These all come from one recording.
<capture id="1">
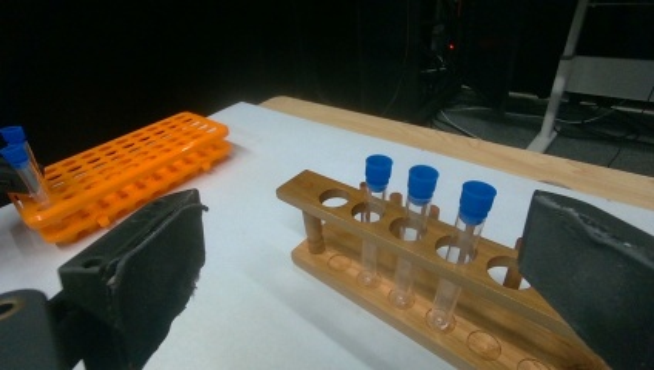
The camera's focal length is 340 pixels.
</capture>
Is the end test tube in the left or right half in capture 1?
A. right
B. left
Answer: A.
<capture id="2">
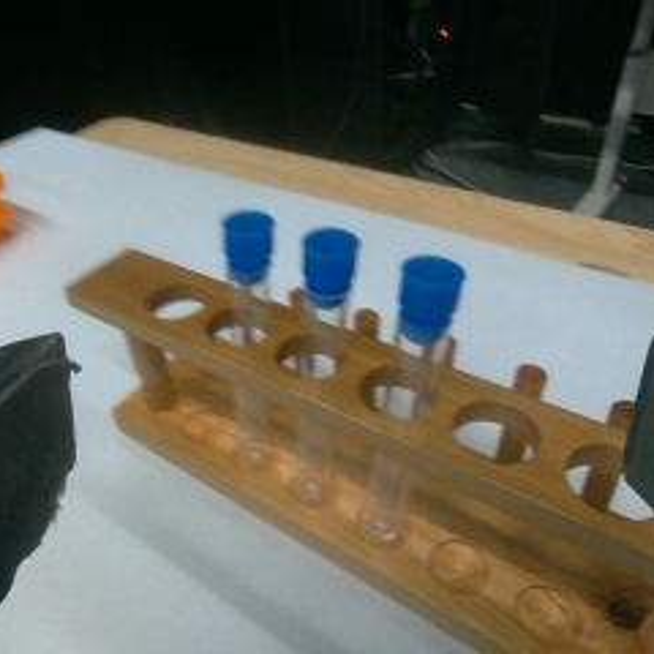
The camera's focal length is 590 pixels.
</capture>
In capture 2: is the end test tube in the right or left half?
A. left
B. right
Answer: B.
